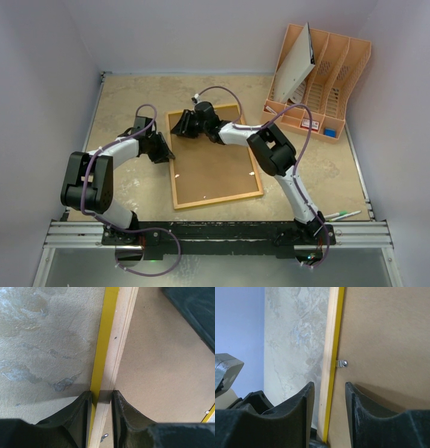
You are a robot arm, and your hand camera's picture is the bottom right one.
Which of the two, the spot at pixel 338,411 or the spot at pixel 399,348, is further from the camera?
the spot at pixel 338,411
If you stretched a string from the rail at 331,354 straight to the small metal clip at 342,364, how long would it be? Give it in inches.
About 0.7in apart.
The spot at pixel 366,424 closer than the spot at pixel 223,405?
Yep
So how far away from us is the rail at 331,354 in this picture? Give it in inches.
Roughly 6.5in from the viewpoint.
Which one is more in the foreground, the spot at pixel 308,365 or the small metal clip at 342,364?
It looks like the small metal clip at 342,364 is nearer.
Compute the depth of the spot at pixel 362,420 in camera coordinates. Give it in inches.
Estimated at 2.7in.
Give the 3D distance separating the spot at pixel 399,348 and the spot at pixel 223,405. Give it in inches.
Approximately 7.5in.
Work out how far the spot at pixel 394,320 is from the camera's viewpoint. Give it in inches.
Approximately 4.4in.
